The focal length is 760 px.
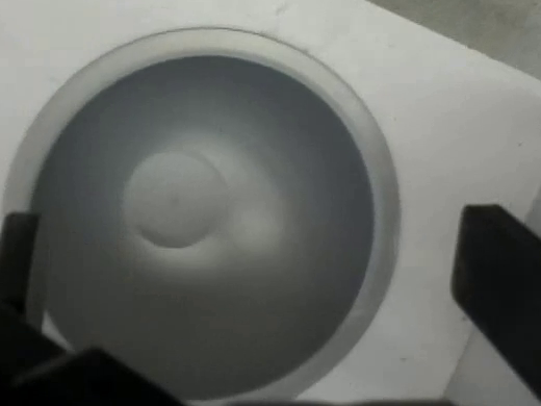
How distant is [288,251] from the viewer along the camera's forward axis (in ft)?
1.06

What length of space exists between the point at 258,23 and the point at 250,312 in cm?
11.8

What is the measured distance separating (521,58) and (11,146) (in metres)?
0.80

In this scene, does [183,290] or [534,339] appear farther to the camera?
[183,290]

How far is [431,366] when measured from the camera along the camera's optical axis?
0.34m

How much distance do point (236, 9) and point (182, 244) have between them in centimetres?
10.0

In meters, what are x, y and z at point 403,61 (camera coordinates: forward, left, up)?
(0.317, -0.051, 0.056)

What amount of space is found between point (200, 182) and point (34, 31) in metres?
0.09

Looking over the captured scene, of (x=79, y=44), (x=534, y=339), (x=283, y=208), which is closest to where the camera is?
(x=534, y=339)

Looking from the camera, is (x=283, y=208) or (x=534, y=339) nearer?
(x=534, y=339)

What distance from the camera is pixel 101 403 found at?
0.288ft

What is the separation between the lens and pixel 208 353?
12.55 inches

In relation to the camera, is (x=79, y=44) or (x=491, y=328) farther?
(x=79, y=44)

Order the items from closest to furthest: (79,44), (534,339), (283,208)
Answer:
(534,339)
(79,44)
(283,208)

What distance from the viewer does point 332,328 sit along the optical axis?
0.32 m

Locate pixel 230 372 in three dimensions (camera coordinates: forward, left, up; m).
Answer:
(0.317, 0.017, -0.068)

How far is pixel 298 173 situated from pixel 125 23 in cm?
9.3

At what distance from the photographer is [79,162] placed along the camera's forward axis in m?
0.30

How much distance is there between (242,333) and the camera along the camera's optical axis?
0.32 m

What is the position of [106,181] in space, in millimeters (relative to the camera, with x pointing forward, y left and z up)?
(309, 67, 9)

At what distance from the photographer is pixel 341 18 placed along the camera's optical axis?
1.014 ft

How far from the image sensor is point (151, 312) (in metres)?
0.32

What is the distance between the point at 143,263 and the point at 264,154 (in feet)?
0.23
